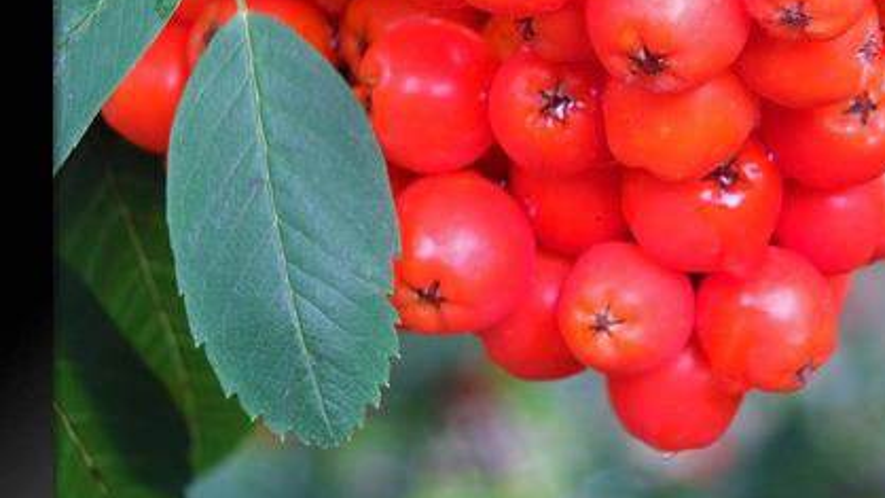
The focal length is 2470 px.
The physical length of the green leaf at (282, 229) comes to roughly 2.7 centimeters.
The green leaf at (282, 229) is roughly 1.4 centimeters across.
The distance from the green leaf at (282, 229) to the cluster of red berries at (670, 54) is 3.0 centimeters.
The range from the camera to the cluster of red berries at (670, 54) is 13.6 centimeters.
